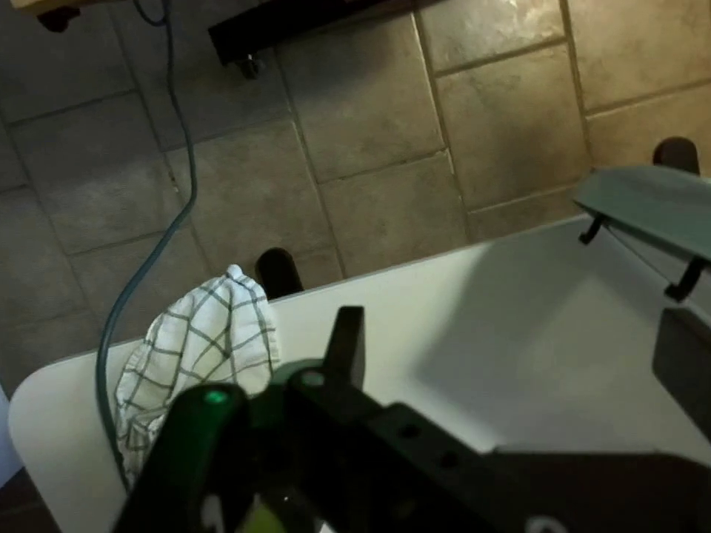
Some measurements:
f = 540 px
what is distance of pixel (x=11, y=116) to the camera
A rough figure will do. Write numbers in words.
Answer: One thousand two hundred ninety-one millimetres
closer one? pixel (x=178, y=196) / pixel (x=612, y=399)
Answer: Pixel (x=612, y=399)
Let me check the distance from pixel (x=354, y=332) to pixel (x=612, y=399). A rough figure will do. Write numbers in words.
Answer: Five hundred fourteen millimetres
What's the 3D distance pixel (x=370, y=357) to pixel (x=178, y=196)? A rough figure will do. Write numbers in words.
Answer: Nine hundred seven millimetres
